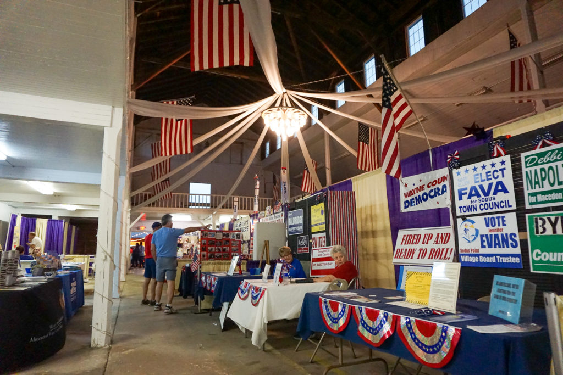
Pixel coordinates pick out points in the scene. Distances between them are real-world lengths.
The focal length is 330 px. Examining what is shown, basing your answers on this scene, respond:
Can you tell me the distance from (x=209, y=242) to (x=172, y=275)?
1.54 m

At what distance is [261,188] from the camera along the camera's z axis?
2027 centimetres

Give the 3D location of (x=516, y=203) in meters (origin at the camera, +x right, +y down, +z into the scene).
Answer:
(2.32, 0.16, 3.30)

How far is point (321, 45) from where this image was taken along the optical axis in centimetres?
1221

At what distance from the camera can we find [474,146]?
380 cm

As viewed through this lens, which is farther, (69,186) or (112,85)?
(69,186)

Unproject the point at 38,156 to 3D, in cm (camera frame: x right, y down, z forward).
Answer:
(-496, -64, 682)

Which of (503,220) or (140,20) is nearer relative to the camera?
(503,220)

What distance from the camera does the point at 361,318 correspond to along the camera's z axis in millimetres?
2369

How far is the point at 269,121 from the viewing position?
7.17 metres

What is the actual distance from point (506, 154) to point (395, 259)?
202 cm

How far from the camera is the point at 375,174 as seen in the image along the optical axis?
234 inches

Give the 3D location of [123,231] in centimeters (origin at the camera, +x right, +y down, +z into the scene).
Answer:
(-586, 166, 1244)

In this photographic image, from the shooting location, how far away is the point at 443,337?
70.5 inches

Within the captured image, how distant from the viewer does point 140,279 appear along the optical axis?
43.7ft

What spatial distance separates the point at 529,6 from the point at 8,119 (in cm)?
836

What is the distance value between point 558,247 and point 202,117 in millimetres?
5059

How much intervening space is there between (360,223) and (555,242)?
138 inches

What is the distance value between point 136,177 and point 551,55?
17.8 meters

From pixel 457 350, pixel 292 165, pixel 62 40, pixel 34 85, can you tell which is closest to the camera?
pixel 457 350

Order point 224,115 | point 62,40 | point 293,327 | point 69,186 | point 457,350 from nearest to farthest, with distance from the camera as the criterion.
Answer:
point 457,350 → point 62,40 → point 293,327 → point 224,115 → point 69,186

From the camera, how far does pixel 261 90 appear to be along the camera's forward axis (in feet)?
49.9

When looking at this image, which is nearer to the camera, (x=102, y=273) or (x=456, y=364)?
(x=456, y=364)
